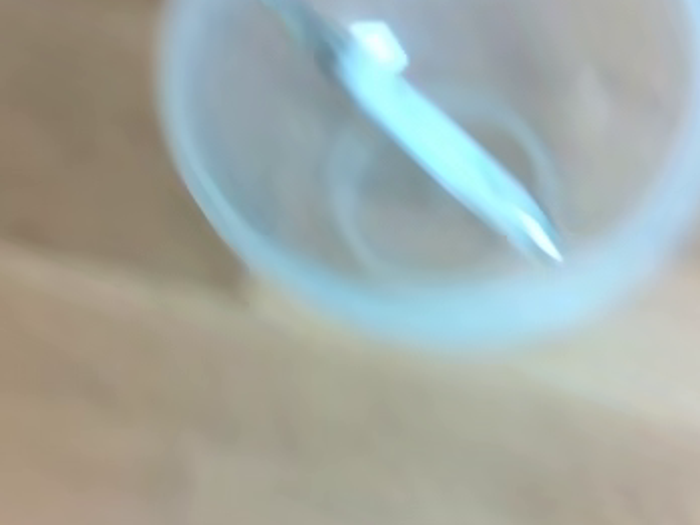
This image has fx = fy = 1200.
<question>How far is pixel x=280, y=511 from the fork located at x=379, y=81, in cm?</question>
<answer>14.5</answer>
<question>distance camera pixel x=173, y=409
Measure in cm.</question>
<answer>40.8</answer>
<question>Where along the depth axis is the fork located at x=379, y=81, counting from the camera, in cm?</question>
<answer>36.2</answer>
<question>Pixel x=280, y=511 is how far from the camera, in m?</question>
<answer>0.397</answer>
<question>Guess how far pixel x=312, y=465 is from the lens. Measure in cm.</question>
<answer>39.9</answer>
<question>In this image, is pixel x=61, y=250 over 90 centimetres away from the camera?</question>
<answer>no</answer>
